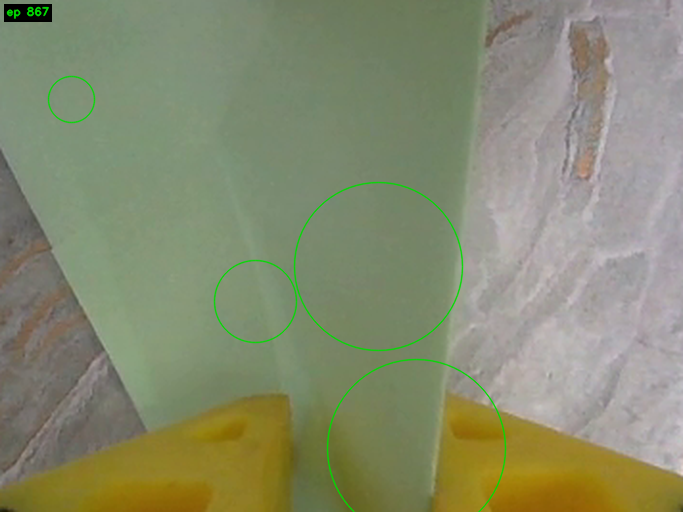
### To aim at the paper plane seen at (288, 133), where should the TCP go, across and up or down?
0.3 inches left and 1.3 inches up

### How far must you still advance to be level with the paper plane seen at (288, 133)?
0.6 inches

